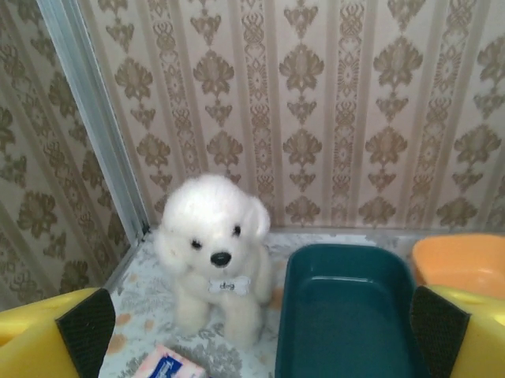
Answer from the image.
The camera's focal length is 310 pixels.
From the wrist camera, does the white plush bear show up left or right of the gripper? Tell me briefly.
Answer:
With the gripper as reference, the white plush bear sits to the left.
